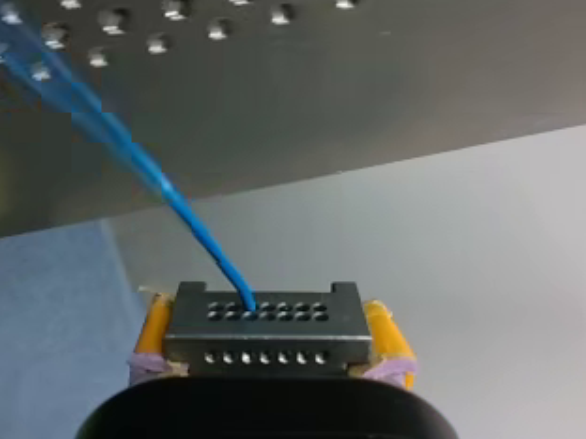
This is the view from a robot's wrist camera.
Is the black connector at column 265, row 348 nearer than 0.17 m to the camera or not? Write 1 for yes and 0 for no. 1
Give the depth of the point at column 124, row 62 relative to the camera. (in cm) 18.4 cm
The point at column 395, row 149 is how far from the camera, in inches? 8.5 in
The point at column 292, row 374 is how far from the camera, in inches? 5.0 in
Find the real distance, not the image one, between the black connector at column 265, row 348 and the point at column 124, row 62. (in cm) 11.2 cm
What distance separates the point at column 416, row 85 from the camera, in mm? 198 mm
